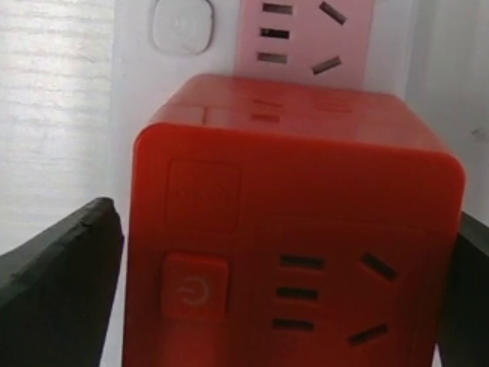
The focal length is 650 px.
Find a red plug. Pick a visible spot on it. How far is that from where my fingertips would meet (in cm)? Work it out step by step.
Where the fingertips would meet: pixel (270, 212), depth: about 14.9 cm
Red plug: pixel (299, 180), depth: about 11.3 cm
Ahead = object depth - fingertip depth = 11.3 - 14.9 = -3.6 cm
Right of the fingertips: about 0.5 cm
Down from the fingertips: about -1.0 cm
Distance = sqrt(ahead^2 + right^2 + down^2) = sqrt((-3.6)^2 + 0.5^2 + (-1.0)^2) = 3.8 cm
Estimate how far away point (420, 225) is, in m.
0.115
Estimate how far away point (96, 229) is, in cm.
13.1
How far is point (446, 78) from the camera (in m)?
0.197
